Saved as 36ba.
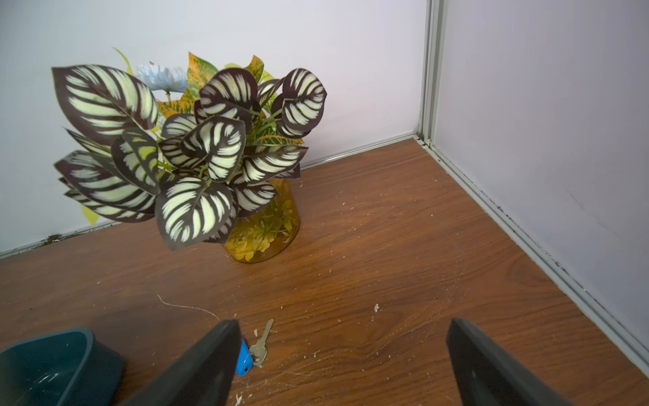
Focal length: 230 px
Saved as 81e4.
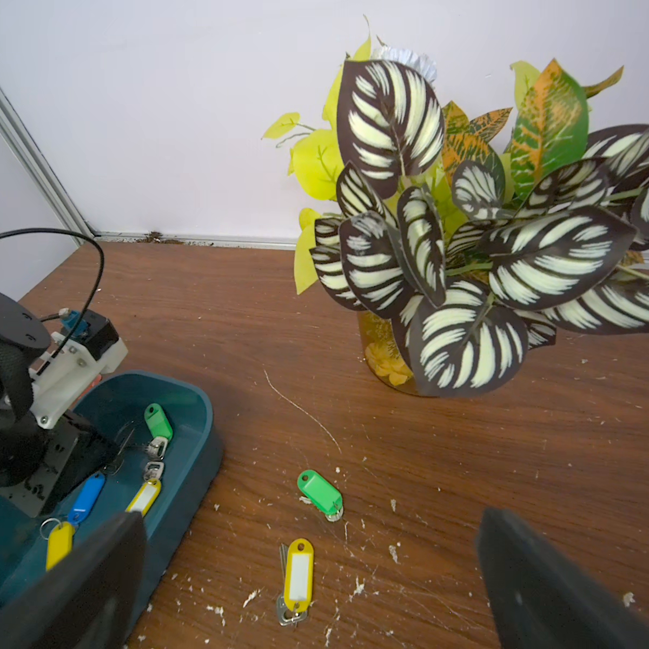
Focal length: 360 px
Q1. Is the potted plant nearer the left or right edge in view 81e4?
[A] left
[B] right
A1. [B] right

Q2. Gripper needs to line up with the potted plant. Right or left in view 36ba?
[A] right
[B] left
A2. [B] left

